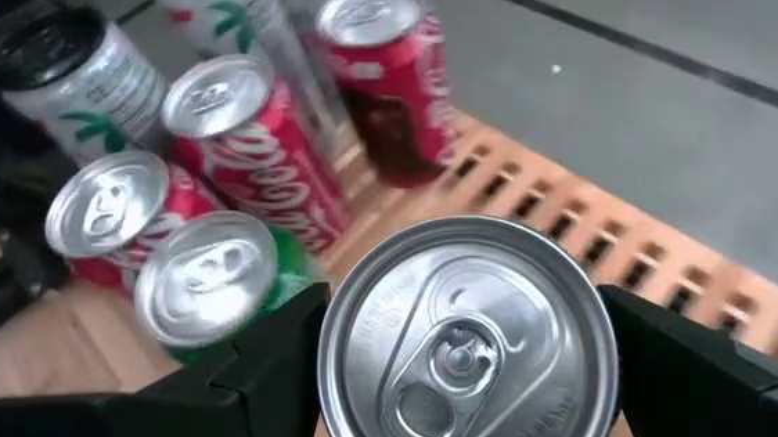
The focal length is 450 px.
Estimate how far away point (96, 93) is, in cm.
19.6
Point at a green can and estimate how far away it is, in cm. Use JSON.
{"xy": [231, 266], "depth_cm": 16.7}
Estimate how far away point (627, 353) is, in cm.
8.9
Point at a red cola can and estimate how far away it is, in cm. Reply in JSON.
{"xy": [244, 144], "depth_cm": 20.7}
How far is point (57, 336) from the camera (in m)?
0.50
